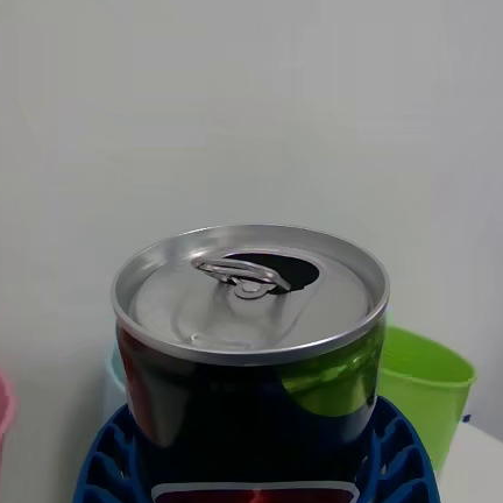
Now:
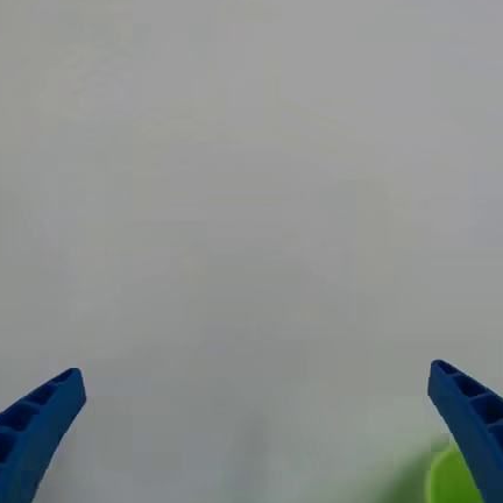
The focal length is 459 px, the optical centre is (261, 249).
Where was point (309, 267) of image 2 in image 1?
[260, 165]
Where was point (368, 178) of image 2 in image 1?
[291, 125]
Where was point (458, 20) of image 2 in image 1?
[336, 56]
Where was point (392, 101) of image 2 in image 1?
[304, 89]
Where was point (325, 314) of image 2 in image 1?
[266, 196]
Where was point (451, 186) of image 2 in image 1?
[333, 140]
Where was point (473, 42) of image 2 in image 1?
[343, 68]
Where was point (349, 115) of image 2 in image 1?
[283, 91]
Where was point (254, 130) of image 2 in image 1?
[239, 89]
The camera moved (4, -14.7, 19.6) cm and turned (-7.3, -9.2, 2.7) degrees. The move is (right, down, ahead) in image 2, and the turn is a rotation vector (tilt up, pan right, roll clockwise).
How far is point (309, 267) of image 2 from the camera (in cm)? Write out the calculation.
Same point in image 1: (260, 165)
Lens distortion: small
With the camera's turn undone = (260, 165) rotated by (7.3, 9.2, -2.7) degrees = (330, 100)
Shift in y = 100 - 267 = -167 px
Pixels from centre = 100 - 249 = -149 px
Depth = (focal length · move down - pixels from centre · move ahead) / shift = (459 · (-14.7) - (-149) · 19.6) / (-167) = (-6747.3 - (-2920.4)) / (-167) = -3826.9 / (-167) = 22.9 cm
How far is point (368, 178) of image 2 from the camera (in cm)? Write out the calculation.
Same point in image 1: (291, 125)
Lens distortion: small
With the camera's turn undone = (291, 125) rotated by (7.3, 9.2, -2.7) degrees = (362, 53)
Shift in y = 53 - 178 = -125 px
Pixels from centre = 53 - 249 = -196 px
Depth = (focal length · move down - pixels from centre · move ahead) / shift = (459 · (-14.7) - (-196) · 19.6) / (-125) = (-6747.3 - (-3841.6)) / (-125) = -2905.7 / (-125) = 23.2 cm
